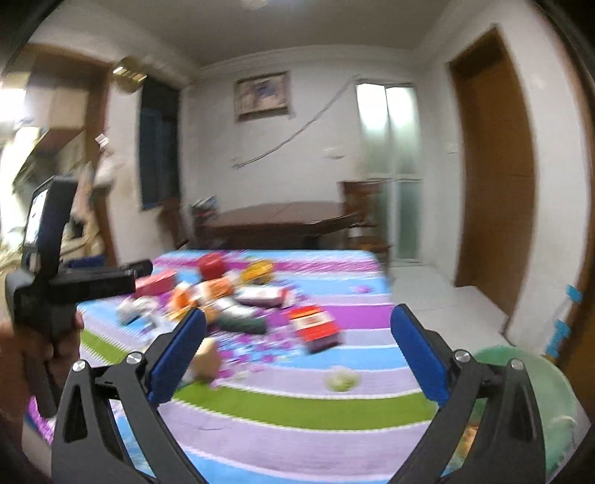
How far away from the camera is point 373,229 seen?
6.689 ft

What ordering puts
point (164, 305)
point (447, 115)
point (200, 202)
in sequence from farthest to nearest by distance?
point (200, 202)
point (447, 115)
point (164, 305)

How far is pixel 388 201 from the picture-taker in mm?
2104

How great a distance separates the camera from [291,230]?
114.6 centimetres

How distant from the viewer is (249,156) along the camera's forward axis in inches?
83.17

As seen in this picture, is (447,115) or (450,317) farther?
(447,115)

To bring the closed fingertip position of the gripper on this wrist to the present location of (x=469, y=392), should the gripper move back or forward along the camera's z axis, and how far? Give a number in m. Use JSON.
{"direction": "back", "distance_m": 0.086}

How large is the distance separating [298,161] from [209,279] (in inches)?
71.30

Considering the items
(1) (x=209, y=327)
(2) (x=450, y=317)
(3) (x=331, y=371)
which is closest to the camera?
(3) (x=331, y=371)

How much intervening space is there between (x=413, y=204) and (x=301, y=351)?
7.159 feet

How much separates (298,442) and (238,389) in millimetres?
96

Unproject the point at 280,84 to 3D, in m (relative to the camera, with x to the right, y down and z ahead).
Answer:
(-0.196, -1.611, 1.837)

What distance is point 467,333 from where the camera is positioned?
3.417ft

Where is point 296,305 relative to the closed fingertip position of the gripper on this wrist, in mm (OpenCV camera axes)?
(-8, 67, 266)

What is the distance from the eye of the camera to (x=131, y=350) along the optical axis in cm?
25.3

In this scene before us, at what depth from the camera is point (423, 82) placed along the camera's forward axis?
64.02 inches

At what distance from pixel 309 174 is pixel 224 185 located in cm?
88.1

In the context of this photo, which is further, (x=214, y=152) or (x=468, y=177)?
(x=214, y=152)

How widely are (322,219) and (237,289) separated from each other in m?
0.816

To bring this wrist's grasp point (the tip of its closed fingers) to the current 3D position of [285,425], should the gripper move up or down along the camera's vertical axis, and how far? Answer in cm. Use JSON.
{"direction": "down", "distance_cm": 13.4}

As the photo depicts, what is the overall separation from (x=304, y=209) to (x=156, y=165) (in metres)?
1.440

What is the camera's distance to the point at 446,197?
5.672 feet

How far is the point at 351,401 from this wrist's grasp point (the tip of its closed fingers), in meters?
0.151

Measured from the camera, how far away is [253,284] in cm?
47.8

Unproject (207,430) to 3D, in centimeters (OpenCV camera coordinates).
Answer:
(-9.0, 17.8, 15.5)

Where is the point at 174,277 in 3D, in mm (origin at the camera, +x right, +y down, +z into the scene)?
(-308, 74, 496)

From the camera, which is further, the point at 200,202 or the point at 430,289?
the point at 200,202
